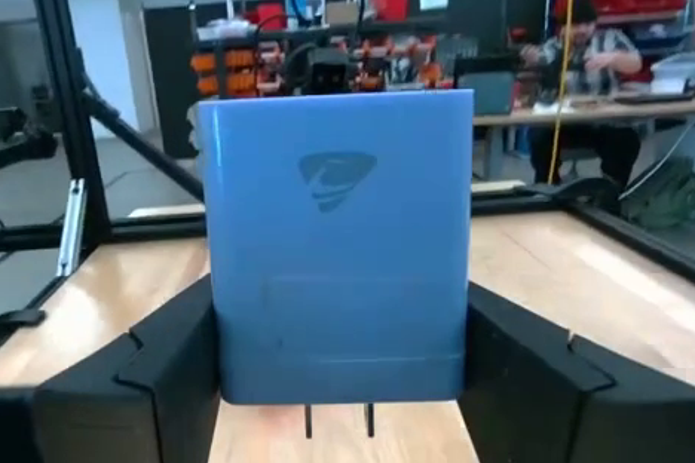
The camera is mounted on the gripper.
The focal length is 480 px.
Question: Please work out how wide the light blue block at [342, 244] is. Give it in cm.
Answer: Around 4.5 centimeters.

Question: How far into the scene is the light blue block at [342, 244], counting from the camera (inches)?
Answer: Around 3.2 inches.

